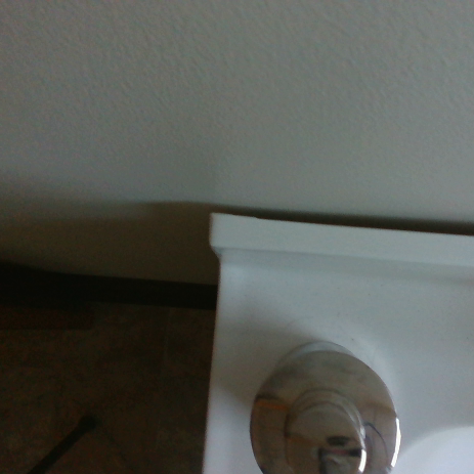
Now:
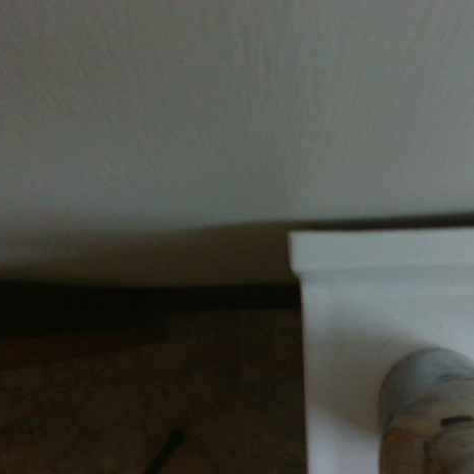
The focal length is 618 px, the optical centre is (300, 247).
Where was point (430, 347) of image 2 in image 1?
[323, 338]
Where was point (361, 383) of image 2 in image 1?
[260, 362]
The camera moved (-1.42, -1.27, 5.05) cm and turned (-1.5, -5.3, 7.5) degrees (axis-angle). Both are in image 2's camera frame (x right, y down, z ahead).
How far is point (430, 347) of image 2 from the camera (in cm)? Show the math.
Match in image 1: (323, 338)
Lens distortion: small
Corrected for the turn = (323, 338) rotated by (1.5, 5.3, -7.5) degrees = (391, 315)
Shift in x = 391 - 430 = -39 px
Pixels from centre = 391 - 300 = 91 px
Depth = (focal length · move right - pixels from centre · move ahead) / shift = (618 · (-1.42) - 91 · 5.05) / (-39) = (-877.56 - 459.55) / (-39) = -1337.11 / (-39) = 34.3 cm
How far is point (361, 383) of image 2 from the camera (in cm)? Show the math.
Match in image 1: (260, 362)
Lens distortion: small
Corrected for the turn = (260, 362) rotated by (1.5, 5.3, -7.5) degrees = (331, 346)
Shift in y = 346 - 383 = -37 px
Pixels from centre = 346 - 247 = 99 px
Depth = (focal length · move down - pixels from centre · move ahead) / shift = (618 · (-1.27) - 99 · 5.05) / (-37) = (-784.86 - 499.95) / (-37) = -1284.81 / (-37) = 34.7 cm
